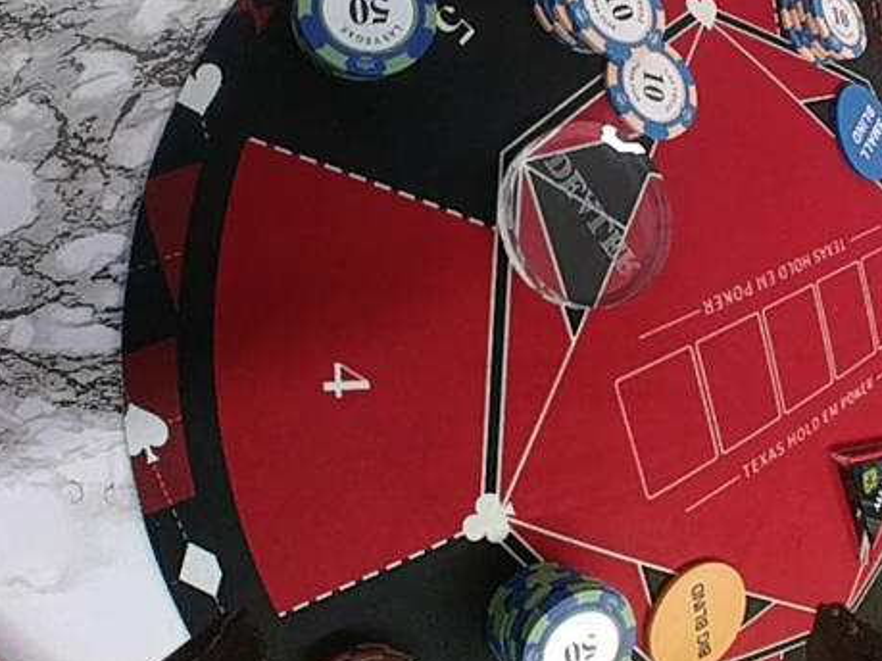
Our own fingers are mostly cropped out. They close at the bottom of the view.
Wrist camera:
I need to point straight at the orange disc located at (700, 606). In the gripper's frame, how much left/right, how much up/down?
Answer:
It's 6.5 centimeters right and 10.8 centimeters down in the gripper's frame.
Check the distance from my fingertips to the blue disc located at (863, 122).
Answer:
28.6 centimeters from the fingertips.
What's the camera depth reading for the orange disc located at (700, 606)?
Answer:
22.7 centimeters or so.
